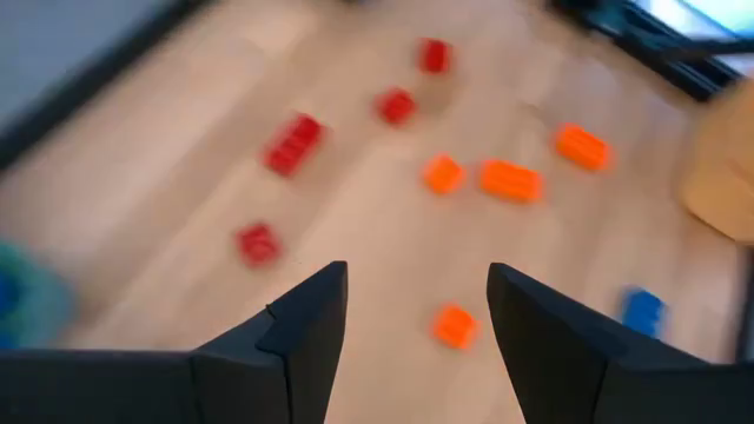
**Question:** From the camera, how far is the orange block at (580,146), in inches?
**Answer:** 18.2 inches.

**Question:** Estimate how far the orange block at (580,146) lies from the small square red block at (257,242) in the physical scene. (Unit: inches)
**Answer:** 15.3 inches.

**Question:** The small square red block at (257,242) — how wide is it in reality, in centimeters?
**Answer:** 3.1 centimeters.

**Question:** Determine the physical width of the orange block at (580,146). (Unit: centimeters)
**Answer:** 3.9 centimeters.

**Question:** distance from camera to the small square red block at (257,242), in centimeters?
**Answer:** 33.9 centimeters.

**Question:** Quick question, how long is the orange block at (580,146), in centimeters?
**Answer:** 6.9 centimeters.

